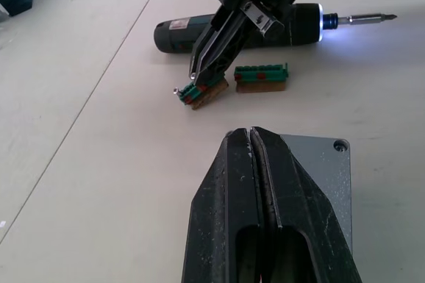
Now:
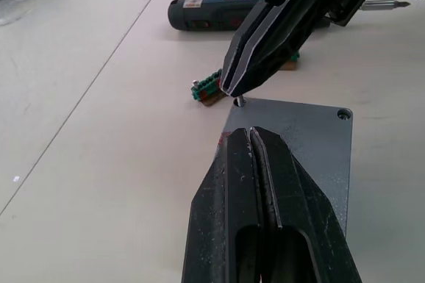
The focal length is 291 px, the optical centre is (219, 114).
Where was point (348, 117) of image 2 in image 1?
[346, 148]
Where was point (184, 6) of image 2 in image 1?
[170, 28]
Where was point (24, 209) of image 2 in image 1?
[12, 256]
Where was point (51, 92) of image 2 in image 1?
[36, 125]
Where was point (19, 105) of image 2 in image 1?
[3, 141]
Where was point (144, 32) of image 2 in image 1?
[130, 57]
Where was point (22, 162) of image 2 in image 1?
[8, 203]
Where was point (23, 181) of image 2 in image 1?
[10, 225]
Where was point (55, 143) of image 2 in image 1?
[43, 181]
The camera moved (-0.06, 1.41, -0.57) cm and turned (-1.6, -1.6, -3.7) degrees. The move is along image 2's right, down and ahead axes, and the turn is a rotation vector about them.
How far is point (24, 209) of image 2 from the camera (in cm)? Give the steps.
Match in image 1: (12, 256)
Lens distortion: small
With the camera's turn undone = (12, 256) rotated by (1.6, 1.6, 3.7) degrees = (18, 231)
Disparity in y = 231 - 209 = 22 px
Pixels from centre = 231 - 114 = 117 px
Depth = (focal length * move down - pixels from centre * move ahead) / disparity = (291 * 1.41 - 117 * (-0.57)) / 22 = (410.31 - (-66.69)) / 22 = 477 / 22 = 21.7 cm
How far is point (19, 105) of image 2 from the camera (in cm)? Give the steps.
Match in image 1: (3, 141)
Lens distortion: small
With the camera's turn undone = (3, 141) rotated by (1.6, 1.6, 3.7) degrees = (15, 119)
Disparity in y = 119 - 105 = 14 px
Pixels from centre = 119 - 114 = 5 px
Depth = (focal length * move down - pixels from centre * move ahead) / disparity = (291 * 1.41 - 5 * (-0.57)) / 14 = (410.31 - (-2.85)) / 14 = 413.16 / 14 = 29.5 cm
